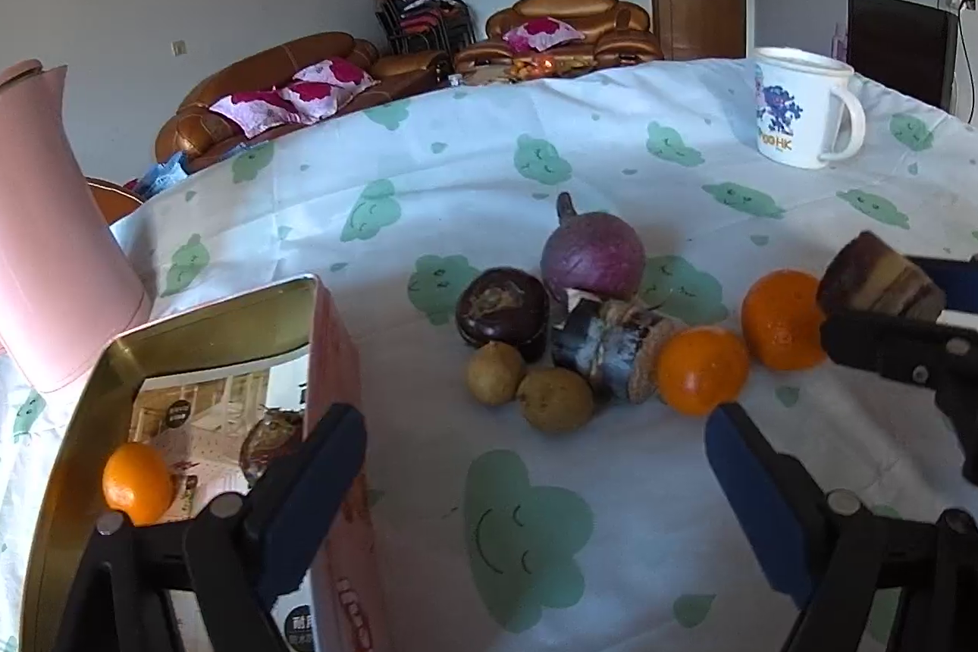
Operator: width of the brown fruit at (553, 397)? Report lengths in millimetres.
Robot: 27 mm
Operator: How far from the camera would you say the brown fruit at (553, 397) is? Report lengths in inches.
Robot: 6.5 in
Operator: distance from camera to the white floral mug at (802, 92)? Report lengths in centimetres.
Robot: 31.4 cm
